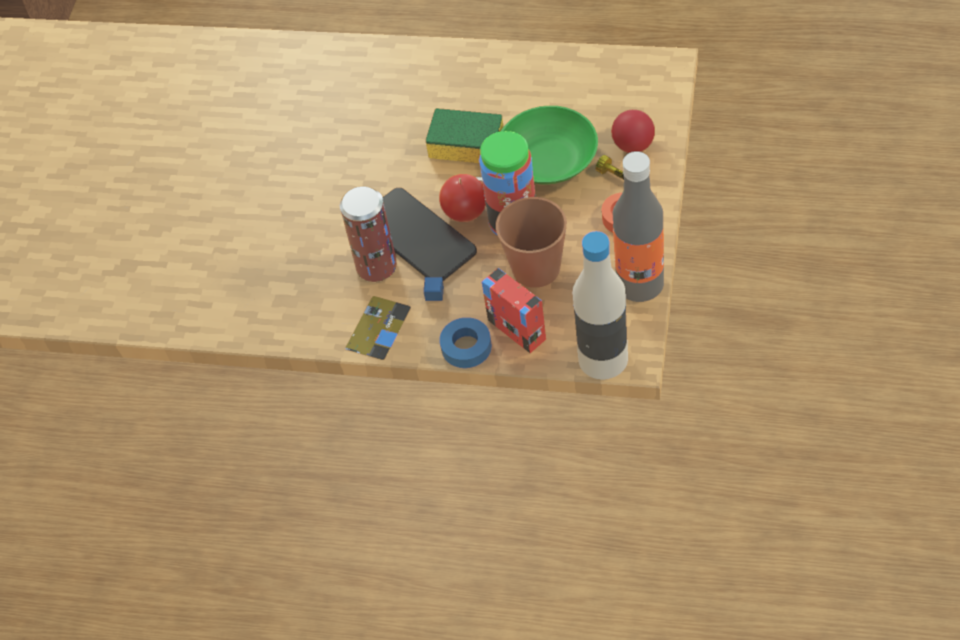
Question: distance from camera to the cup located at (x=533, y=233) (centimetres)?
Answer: 212 centimeters.

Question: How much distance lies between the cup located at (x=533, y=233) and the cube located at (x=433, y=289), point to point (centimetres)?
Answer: That's roughly 15 centimeters.

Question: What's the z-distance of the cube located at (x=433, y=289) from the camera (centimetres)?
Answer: About 209 centimeters.

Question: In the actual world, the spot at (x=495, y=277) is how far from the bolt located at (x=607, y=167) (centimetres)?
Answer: Approximately 27 centimeters.

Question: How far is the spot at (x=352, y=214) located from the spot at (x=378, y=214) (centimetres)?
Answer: Best guess: 3 centimeters.

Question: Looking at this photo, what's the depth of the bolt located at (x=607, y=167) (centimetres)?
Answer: About 219 centimeters from the camera.

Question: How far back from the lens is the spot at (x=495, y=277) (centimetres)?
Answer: Close to 202 centimeters.

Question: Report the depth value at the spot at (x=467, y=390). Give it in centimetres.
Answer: About 314 centimeters.

